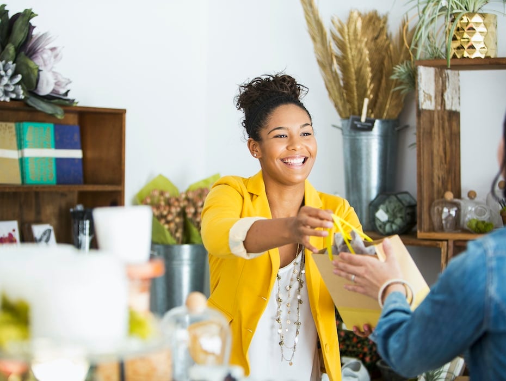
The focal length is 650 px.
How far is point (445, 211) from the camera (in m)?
2.930
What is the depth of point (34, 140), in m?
3.119
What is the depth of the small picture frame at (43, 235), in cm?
323.8
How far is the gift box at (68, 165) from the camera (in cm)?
325.6
